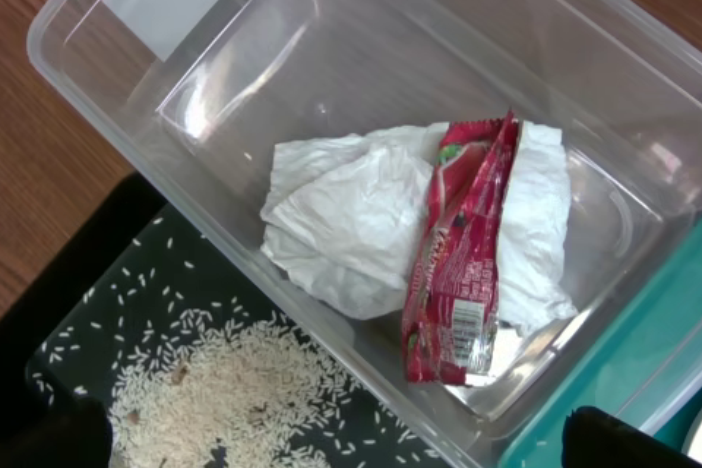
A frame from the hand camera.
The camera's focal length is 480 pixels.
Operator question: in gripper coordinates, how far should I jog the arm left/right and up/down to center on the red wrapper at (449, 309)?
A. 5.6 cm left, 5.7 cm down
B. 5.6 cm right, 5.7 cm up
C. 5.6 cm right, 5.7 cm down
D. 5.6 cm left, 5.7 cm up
C
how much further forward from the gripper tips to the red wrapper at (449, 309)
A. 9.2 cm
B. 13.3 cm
B
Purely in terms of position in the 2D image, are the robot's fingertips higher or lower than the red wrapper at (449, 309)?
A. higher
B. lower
B
